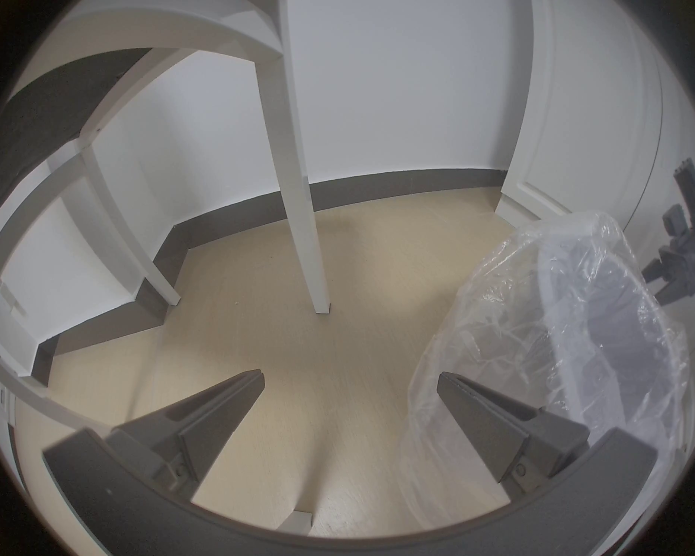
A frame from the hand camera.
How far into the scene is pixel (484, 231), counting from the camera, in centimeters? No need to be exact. 51
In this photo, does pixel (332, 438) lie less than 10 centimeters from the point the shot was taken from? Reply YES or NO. NO
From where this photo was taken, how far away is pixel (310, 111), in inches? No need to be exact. 15
